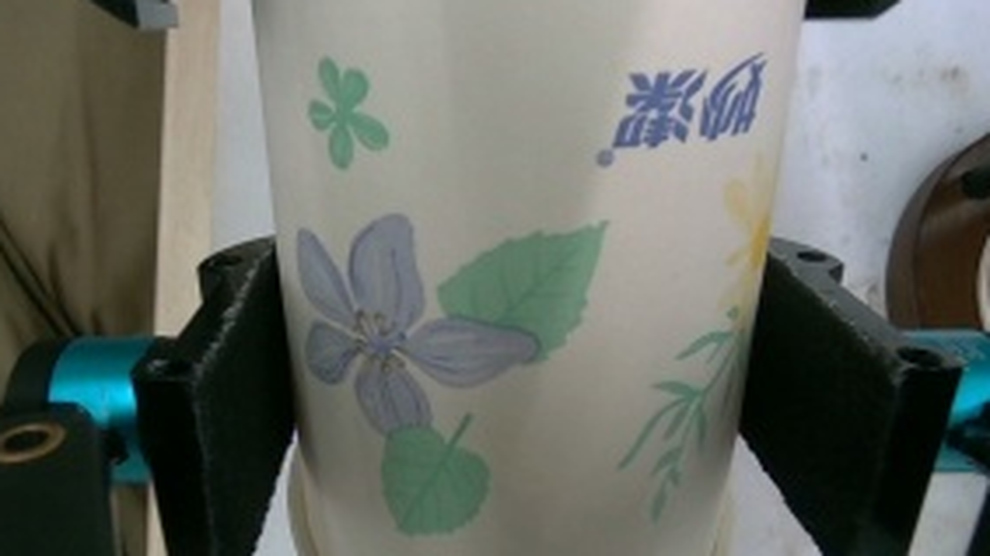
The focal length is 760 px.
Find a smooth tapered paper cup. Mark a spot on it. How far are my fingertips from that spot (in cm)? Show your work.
Where the fingertips would meet: at (510, 375), depth ≈ 11.2 cm
Smooth tapered paper cup: at (529, 61), depth ≈ 6.5 cm
Forward = object depth - fingertip depth = 6.5 - 11.2 = -4.7 cm
Right of the fingertips ≈ -0.2 cm
Down from the fingertips ≈ -3.0 cm
Straight-line distance = √(forward² + right² + down²) = √((-4.7)² + (-0.2)² + (-3.0)²) = 5.6 cm
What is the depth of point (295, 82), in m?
0.075
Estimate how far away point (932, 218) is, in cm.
19.8
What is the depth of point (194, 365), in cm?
7.3
